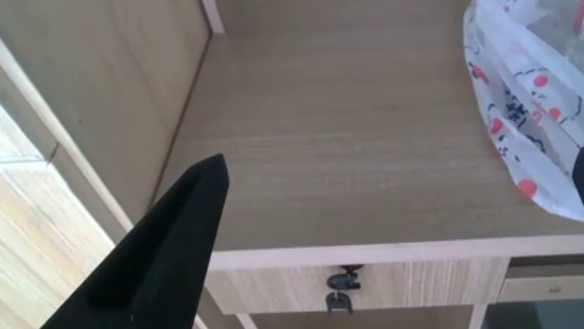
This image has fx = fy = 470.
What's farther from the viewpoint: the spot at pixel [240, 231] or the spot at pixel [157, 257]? The spot at pixel [240, 231].
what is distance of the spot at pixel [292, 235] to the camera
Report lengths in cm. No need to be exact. About 38 centimetres.
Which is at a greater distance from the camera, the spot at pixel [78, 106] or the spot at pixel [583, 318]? The spot at pixel [583, 318].
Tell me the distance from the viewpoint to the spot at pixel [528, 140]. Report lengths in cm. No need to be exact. About 35 centimetres.
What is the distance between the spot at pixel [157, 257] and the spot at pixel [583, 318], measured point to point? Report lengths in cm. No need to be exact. About 109 centimetres.
